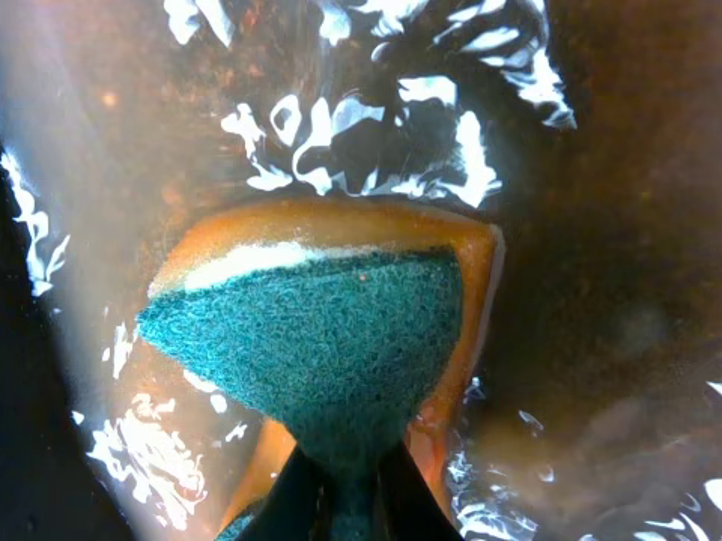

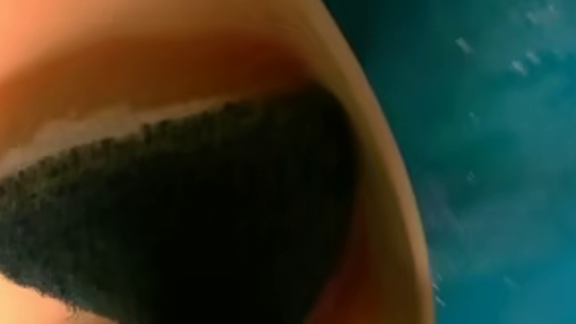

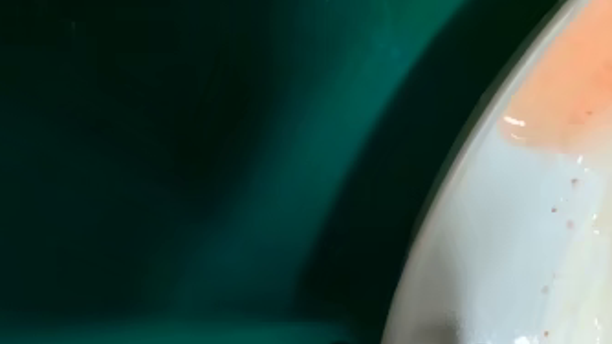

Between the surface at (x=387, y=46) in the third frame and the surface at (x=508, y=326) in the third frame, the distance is 0.055m.
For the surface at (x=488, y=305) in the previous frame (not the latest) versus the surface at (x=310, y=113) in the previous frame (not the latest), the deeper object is the surface at (x=488, y=305) in the previous frame (not the latest).
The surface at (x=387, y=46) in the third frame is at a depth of 0.087m.
